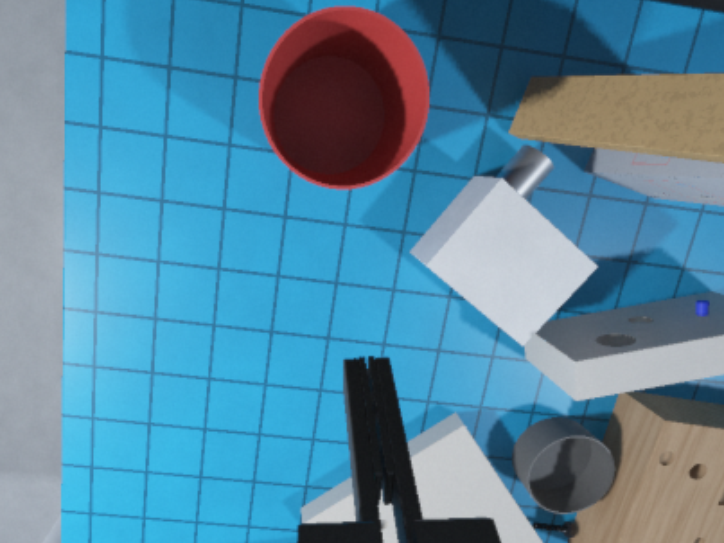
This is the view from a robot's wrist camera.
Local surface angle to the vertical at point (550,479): 88 degrees
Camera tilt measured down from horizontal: 76 degrees
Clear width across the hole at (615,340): 3 centimetres
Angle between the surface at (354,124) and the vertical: 90 degrees
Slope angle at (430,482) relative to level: 0 degrees
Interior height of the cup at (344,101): 11 centimetres
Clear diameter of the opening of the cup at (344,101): 9 centimetres
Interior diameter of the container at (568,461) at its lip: 7 centimetres
